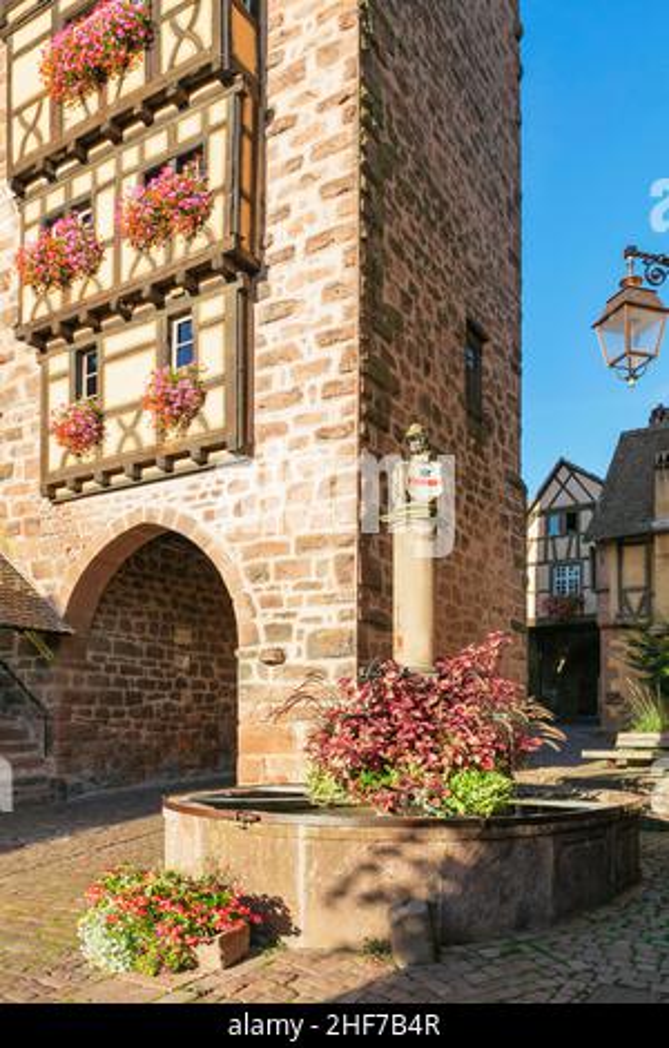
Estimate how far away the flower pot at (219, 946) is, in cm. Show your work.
Endpoints: (197, 966), (250, 934)
Real size ~ 32.3 cm
Size in the image = sqrt((250 - 197)**2 + (966 - 934)**2) = 62 px
Focal length ~ 960 px
Depth = focal length * real size / size in the image = 960 * 32.3 / 62 = 500.1 cm
